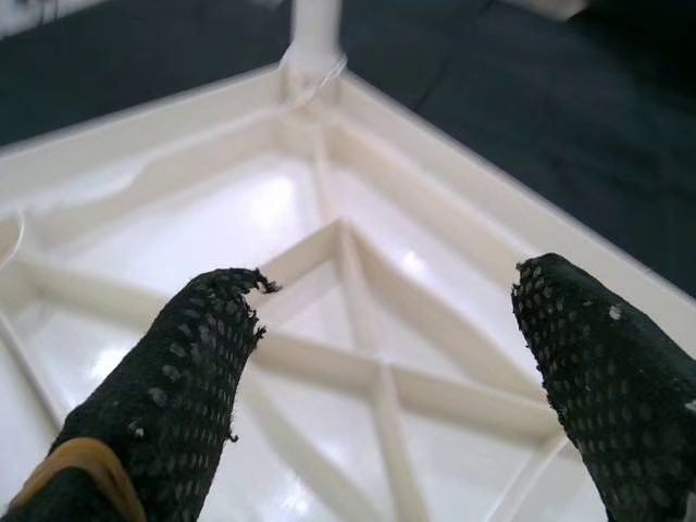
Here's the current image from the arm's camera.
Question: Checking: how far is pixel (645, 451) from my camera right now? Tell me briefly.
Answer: Along the camera's viewing axis, pixel (645, 451) is 2.4 inches out.

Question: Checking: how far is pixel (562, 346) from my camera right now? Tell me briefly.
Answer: Along the camera's viewing axis, pixel (562, 346) is 3.1 inches out.

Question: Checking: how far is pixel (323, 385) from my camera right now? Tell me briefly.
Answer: Along the camera's viewing axis, pixel (323, 385) is 7.3 inches out.

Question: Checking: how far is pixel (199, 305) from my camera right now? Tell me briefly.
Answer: Along the camera's viewing axis, pixel (199, 305) is 3.0 inches out.

